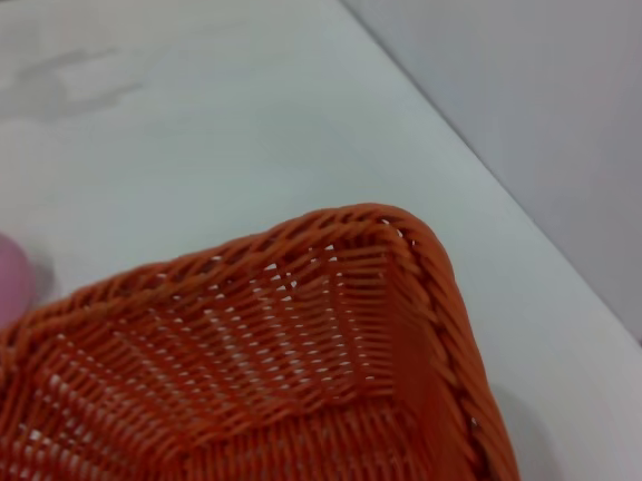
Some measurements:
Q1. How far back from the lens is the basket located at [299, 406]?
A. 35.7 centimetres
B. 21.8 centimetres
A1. A

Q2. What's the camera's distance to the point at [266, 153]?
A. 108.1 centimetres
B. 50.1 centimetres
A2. B

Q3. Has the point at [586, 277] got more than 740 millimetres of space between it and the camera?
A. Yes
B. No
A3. B

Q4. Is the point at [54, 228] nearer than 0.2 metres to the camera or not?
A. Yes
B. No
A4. B

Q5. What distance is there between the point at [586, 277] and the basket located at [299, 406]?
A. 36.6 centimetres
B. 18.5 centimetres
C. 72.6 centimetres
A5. B

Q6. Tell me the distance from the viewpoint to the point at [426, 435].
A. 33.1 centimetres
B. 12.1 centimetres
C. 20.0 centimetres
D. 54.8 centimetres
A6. A

